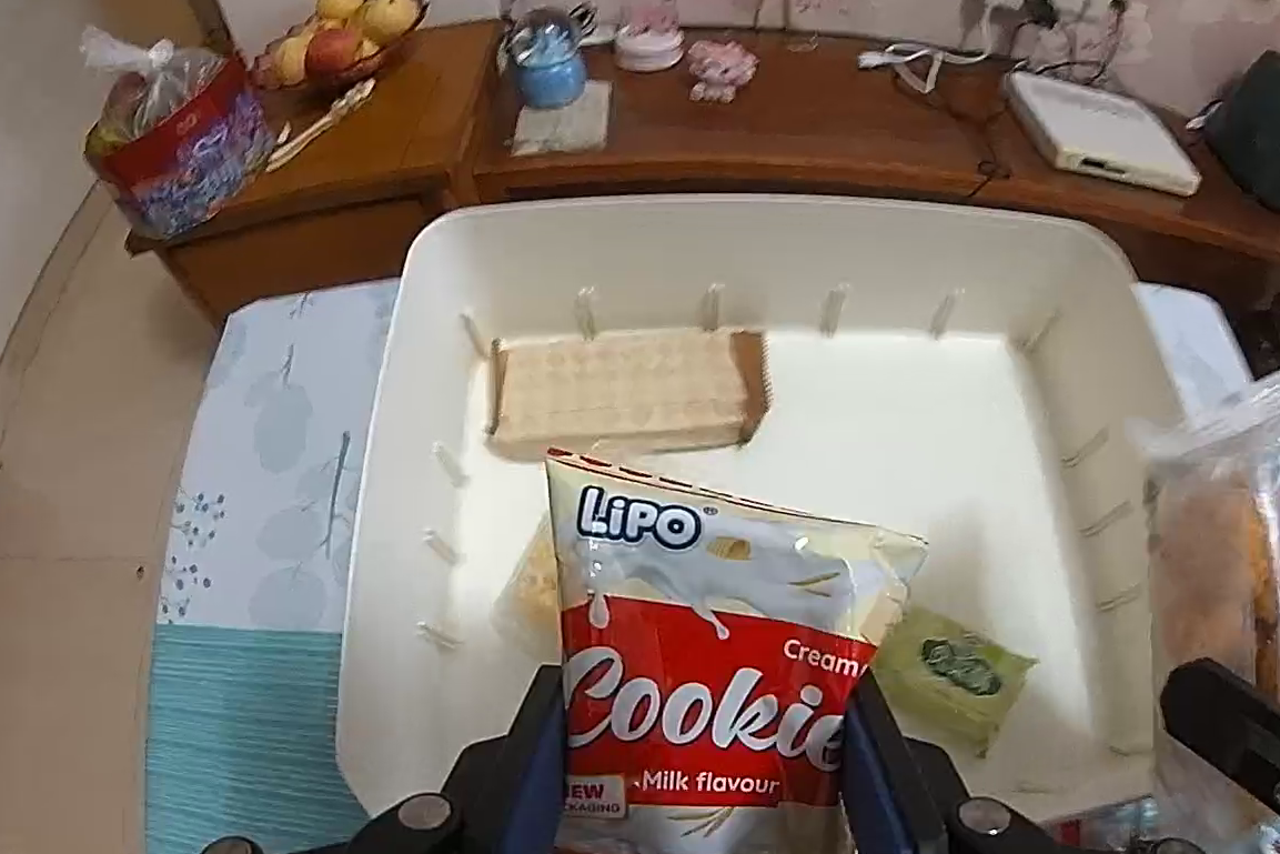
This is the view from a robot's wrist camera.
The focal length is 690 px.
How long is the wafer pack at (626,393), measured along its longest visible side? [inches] around 5.1 in
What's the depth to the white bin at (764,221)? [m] around 0.269 m
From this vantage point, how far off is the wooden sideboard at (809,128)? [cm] around 84.6 cm
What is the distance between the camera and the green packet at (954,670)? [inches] around 10.0 in
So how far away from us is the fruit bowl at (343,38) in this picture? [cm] around 62.5 cm
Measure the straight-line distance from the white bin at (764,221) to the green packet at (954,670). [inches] around 7.9 in
